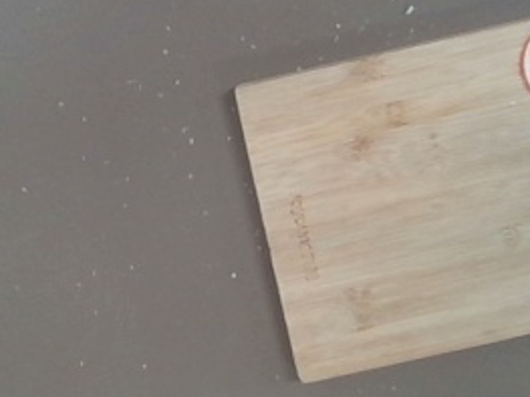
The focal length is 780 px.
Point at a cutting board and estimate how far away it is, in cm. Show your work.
Position in the image: (426, 220)
Opposite edges: (459, 37), (523, 333)
Span in the image = √((523 - 459)² + (333 - 37)²) = 303 px
True span ≈ 23.6 cm
Depth = focal length × true span / span in the image = 780 × 23.6 / 303 = 60.8 cm
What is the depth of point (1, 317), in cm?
61.3
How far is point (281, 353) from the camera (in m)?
0.62
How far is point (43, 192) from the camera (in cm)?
59.3
